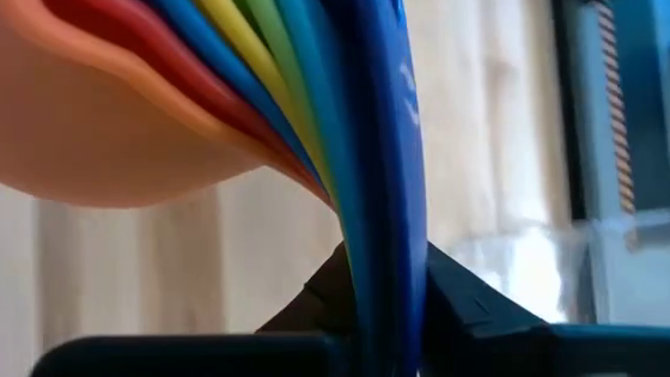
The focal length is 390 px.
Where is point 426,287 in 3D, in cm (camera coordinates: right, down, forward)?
(1.8, 1.9, 7.6)

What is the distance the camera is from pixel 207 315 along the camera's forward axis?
0.731 ft

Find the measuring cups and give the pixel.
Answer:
(198, 79)

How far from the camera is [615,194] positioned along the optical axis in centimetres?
38.8

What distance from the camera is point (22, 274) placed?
18.9 centimetres

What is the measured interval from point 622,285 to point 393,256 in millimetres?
439

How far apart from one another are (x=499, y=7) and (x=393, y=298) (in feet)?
1.17

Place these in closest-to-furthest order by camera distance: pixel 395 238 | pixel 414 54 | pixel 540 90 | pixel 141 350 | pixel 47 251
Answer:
pixel 141 350 < pixel 395 238 < pixel 47 251 < pixel 414 54 < pixel 540 90

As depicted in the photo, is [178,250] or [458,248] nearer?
[178,250]

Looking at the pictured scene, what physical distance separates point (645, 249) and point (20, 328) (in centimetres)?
53.5

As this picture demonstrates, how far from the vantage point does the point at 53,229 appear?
0.20 m

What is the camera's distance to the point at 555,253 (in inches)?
13.68

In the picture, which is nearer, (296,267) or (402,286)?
(402,286)

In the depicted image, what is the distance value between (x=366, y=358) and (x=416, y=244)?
0.85 inches

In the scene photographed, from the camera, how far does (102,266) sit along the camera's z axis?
0.666ft

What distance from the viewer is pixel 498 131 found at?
32.9 cm

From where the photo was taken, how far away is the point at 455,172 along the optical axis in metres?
0.31

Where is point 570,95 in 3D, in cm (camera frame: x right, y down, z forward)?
(23.3, -9.3, 37.4)
